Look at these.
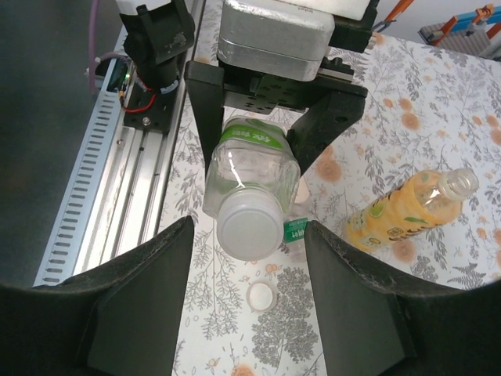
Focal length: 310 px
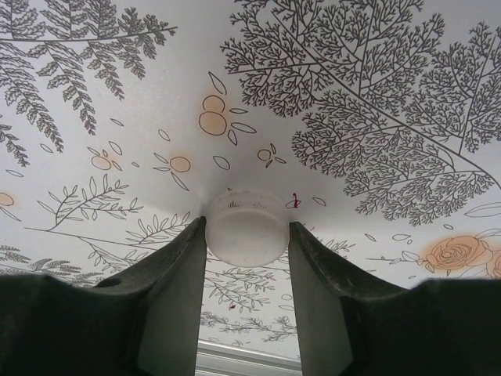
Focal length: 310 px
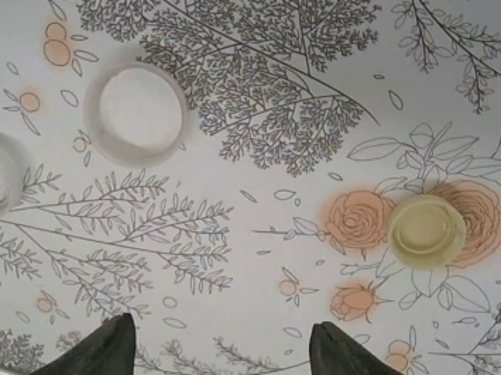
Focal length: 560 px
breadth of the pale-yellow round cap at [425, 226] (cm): 3.1
